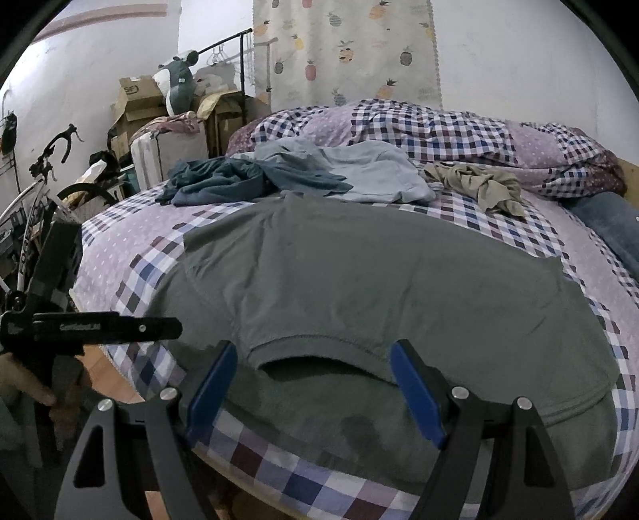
closer to camera (the surface at [383, 83] vs the surface at [246, 477]): the surface at [246, 477]
the surface at [255, 321] range from camera: 19.3 cm
farther target (the surface at [316, 231], the surface at [440, 403]): the surface at [316, 231]
viewer distance to the surface at [444, 136]: 68.5 cm
Distance (the surface at [440, 403], the surface at [444, 136]): 93.1 cm
